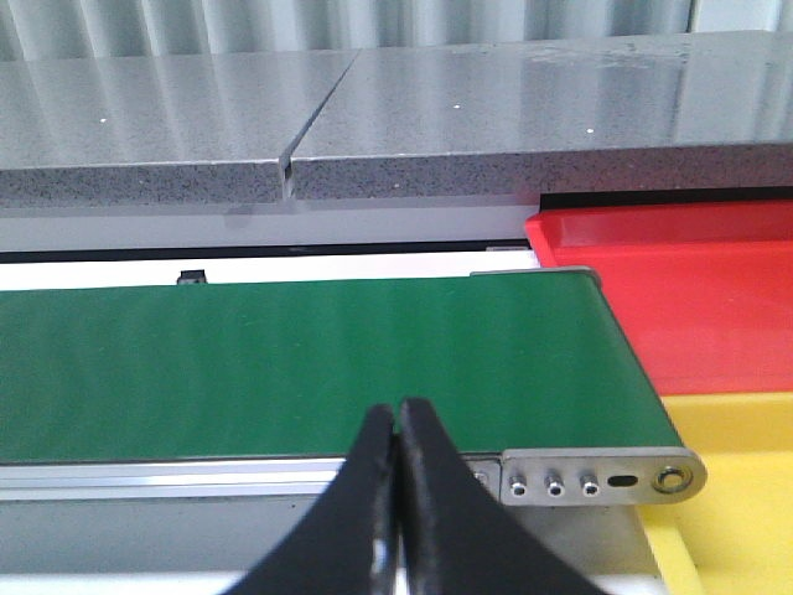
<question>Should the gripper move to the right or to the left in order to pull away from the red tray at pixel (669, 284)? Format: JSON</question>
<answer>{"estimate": "left"}</answer>
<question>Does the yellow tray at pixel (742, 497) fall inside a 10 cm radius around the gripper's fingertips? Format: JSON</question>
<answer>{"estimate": false}</answer>
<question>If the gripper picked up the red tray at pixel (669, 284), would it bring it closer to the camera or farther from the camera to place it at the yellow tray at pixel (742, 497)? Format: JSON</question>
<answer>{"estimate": "closer"}</answer>
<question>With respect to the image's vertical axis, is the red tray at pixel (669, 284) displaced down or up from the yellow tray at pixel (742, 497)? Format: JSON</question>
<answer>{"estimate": "up"}</answer>
